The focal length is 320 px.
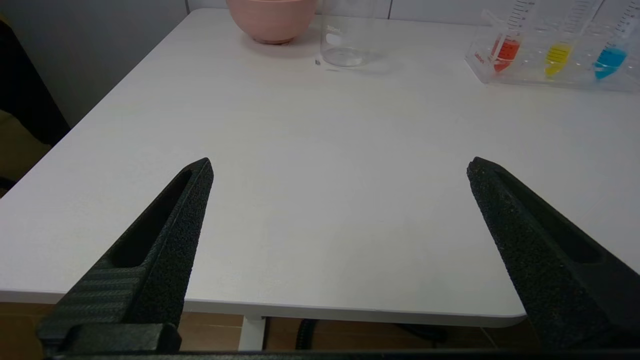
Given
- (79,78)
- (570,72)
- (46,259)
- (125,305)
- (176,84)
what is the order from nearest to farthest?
(125,305) → (46,259) → (176,84) → (570,72) → (79,78)

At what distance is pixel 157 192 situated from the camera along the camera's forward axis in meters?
0.283

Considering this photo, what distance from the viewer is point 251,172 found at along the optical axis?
1.002ft

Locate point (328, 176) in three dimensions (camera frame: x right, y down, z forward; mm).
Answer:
(11, -1, 306)

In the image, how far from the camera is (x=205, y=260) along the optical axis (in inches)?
9.34

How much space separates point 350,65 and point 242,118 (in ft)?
0.638

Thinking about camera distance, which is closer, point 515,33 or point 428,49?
point 515,33

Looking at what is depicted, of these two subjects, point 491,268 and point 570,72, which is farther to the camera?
point 570,72

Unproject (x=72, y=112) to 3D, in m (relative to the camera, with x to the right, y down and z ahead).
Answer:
(-0.654, -0.175, 0.856)

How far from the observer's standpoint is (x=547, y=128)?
378mm

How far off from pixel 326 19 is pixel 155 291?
0.443 metres

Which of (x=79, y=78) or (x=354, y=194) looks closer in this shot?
(x=354, y=194)

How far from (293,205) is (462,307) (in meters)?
0.149

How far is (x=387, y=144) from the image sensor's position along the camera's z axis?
34.4 centimetres

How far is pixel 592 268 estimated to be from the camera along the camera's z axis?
0.070 m

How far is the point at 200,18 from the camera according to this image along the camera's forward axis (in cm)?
57.4

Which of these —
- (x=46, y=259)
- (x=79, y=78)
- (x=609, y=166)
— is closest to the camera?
(x=46, y=259)

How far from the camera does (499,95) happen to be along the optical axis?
1.397ft

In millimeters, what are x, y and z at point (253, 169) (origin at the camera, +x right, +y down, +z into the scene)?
(-60, -7, 308)

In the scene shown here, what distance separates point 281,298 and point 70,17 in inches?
31.20

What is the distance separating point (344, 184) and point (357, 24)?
24.8cm

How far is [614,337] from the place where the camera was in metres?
0.061
